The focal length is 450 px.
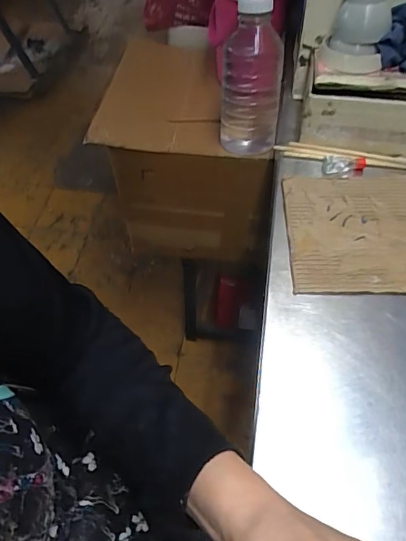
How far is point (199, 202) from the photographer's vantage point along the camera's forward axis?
2.787ft

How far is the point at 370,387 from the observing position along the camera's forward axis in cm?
41.6

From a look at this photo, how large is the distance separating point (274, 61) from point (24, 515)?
653mm

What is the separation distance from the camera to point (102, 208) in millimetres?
1745

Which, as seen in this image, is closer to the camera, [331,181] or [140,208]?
[331,181]

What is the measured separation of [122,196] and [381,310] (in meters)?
0.552

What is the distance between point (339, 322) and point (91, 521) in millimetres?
288

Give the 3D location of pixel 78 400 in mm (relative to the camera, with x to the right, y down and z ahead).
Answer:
(-86, 90, 310)

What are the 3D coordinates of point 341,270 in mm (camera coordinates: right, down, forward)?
(151, 1, 493)

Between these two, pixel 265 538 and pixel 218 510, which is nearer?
pixel 265 538

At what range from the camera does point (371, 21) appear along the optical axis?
557 millimetres

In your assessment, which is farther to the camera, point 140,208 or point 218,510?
point 140,208

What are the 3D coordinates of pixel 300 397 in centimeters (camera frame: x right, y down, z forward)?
(9.0, 11.7, 41.4)

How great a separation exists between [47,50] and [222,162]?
6.983 ft

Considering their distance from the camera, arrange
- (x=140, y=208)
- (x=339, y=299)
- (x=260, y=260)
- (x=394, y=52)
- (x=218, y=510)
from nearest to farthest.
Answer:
(x=218, y=510)
(x=339, y=299)
(x=394, y=52)
(x=140, y=208)
(x=260, y=260)

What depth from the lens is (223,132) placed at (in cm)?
76.3

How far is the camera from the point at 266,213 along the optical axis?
84.0 centimetres

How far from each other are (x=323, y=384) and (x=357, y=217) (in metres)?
0.219

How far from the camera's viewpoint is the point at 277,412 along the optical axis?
405mm

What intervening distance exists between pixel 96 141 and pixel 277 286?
45.9 cm

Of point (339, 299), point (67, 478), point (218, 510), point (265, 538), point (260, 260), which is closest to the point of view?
point (265, 538)

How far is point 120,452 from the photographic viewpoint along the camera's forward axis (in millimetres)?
387

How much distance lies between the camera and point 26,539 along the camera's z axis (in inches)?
8.89
